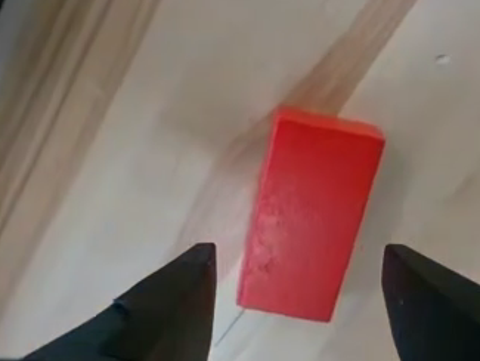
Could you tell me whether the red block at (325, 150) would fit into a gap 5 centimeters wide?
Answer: Yes
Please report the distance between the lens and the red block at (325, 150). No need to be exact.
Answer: 13 centimeters
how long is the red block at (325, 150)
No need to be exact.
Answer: 6 centimeters
